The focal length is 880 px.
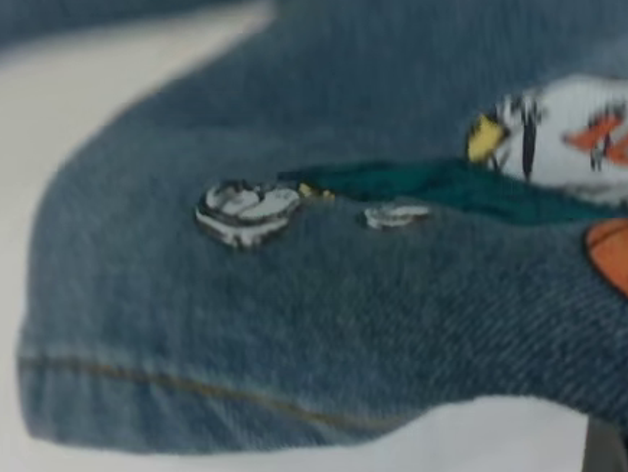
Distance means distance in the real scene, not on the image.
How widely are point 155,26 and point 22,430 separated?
149mm

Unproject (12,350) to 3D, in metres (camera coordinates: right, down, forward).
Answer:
(-0.105, 0.040, 0.313)

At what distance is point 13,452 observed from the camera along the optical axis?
0.31 m

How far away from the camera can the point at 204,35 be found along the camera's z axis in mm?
317

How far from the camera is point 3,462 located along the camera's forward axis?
312 millimetres

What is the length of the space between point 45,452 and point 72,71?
133 mm

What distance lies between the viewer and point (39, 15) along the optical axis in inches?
12.10

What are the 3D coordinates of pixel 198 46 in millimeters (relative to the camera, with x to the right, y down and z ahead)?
(-41, -67, 316)

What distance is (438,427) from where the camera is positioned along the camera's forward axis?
1.039 feet

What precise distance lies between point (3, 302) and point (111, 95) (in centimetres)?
8.1

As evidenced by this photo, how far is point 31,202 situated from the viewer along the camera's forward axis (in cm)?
31.4

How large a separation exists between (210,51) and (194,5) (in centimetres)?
1.6

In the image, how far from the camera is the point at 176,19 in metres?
0.32

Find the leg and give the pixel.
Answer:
(451, 315)

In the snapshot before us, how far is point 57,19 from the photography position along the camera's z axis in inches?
12.16
